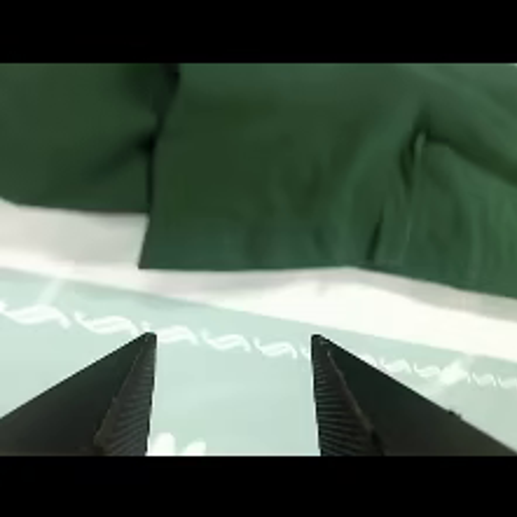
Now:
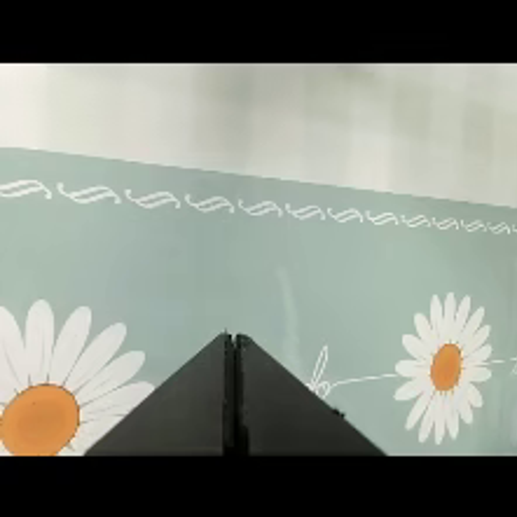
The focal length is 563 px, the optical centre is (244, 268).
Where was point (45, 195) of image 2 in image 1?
[191, 343]
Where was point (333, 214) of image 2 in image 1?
[417, 371]
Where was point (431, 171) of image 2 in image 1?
[505, 337]
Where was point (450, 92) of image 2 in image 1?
out of view
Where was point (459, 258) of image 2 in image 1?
[515, 417]
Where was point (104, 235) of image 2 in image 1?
[229, 380]
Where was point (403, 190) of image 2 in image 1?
[478, 353]
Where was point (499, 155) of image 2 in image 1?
out of view
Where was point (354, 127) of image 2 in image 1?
[449, 294]
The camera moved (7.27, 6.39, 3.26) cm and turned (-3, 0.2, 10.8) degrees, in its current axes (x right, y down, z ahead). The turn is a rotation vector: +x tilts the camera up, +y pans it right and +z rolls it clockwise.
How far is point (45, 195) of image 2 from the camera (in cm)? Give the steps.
In image 1: (191, 343)
Lens distortion: small
Without the rotation = (191, 343) rotated by (3, -0.2, -10.8) degrees = (202, 322)
Shift in x = 202 - 45 = 157 px
Pixels from centre = 202 - 244 = -42 px
Depth = (focal length * move right - pixels from centre * move ahead) / shift = (563 * 7.27 - (-42) * 3.26) / 157 = (4093.01 - (-136.92)) / 157 = 4229.93 / 157 = 26.9 cm
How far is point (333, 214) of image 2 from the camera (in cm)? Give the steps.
In image 1: (417, 371)
Lens distortion: small
Without the rotation = (417, 371) rotated by (3, -0.2, -10.8) degrees = (427, 307)
Shift in x = 427 - 333 = 94 px
Pixels from centre = 427 - 244 = 183 px
Depth = (focal length * move right - pixels from centre * move ahead) / shift = (563 * 7.27 - 183 * 3.26) / 94 = (4093.01 - 596.58) / 94 = 3496.43 / 94 = 37.2 cm
